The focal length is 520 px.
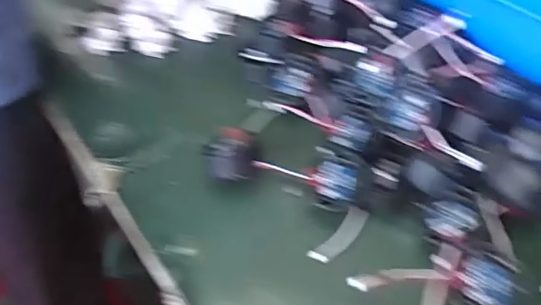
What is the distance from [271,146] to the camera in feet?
1.706

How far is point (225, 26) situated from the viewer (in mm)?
655

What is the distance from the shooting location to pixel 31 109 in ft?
1.867

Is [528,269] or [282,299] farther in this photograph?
[282,299]

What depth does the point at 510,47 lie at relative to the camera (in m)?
0.544

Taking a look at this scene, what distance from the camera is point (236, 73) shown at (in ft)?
2.113

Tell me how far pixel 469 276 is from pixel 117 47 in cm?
46.8

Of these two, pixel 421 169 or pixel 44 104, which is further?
pixel 44 104

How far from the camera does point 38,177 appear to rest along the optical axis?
61.5 centimetres

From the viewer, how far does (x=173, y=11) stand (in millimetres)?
667

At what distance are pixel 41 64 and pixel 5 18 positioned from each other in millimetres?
82

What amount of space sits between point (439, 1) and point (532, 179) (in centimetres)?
24.4

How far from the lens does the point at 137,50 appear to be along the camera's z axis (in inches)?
24.95

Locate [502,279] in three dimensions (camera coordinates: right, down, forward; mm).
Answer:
(167, 91, 375)

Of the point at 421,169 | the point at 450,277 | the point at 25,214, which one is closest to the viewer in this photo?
the point at 450,277

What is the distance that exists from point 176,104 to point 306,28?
0.178 meters

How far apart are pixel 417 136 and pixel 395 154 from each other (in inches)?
0.95

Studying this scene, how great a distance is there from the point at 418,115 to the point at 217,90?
26.3 centimetres

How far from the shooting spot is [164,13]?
2.181 ft

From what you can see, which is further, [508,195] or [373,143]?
[373,143]

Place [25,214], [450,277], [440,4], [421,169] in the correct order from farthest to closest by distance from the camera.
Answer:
[25,214] → [440,4] → [421,169] → [450,277]

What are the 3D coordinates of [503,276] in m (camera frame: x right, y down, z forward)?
(0.168, 0.090, 0.376)

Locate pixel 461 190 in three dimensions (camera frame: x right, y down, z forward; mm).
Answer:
(158, 31, 432)
